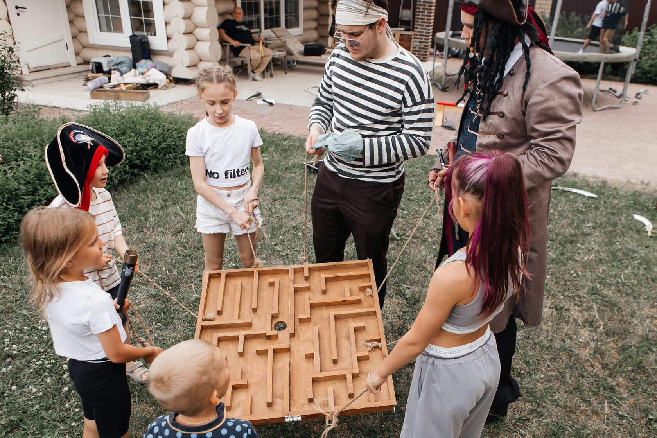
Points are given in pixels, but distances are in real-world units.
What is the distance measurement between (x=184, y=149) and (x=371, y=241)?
3.91m

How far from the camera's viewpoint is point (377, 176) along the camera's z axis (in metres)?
2.46

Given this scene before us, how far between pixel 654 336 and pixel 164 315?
11.3 ft

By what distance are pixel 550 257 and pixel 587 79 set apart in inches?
404

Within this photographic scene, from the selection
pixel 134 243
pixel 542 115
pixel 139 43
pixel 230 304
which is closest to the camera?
pixel 542 115

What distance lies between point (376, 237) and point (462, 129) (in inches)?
29.1

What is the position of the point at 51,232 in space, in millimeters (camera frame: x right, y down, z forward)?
(-1007, 48, 1652)

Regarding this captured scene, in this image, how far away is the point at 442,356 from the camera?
164 cm

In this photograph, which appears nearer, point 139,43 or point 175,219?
point 175,219

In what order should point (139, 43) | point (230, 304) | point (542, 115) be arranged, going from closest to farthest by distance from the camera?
point (542, 115) → point (230, 304) → point (139, 43)

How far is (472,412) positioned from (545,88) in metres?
1.34

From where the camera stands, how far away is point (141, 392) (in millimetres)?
2674

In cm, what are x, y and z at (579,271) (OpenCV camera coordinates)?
(215, 45, 388)

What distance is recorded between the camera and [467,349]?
1639 millimetres

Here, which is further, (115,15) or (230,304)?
(115,15)

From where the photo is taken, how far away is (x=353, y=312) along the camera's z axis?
7.29 feet

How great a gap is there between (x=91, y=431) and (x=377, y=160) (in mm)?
1895

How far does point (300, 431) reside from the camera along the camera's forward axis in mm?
2420

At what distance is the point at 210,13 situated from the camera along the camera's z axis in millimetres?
8750

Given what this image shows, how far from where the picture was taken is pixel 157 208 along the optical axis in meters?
4.67

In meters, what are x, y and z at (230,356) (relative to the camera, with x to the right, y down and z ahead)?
(-0.44, 0.62, 2.06)

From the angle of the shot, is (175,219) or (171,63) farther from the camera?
(171,63)

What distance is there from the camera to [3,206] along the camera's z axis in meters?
3.99
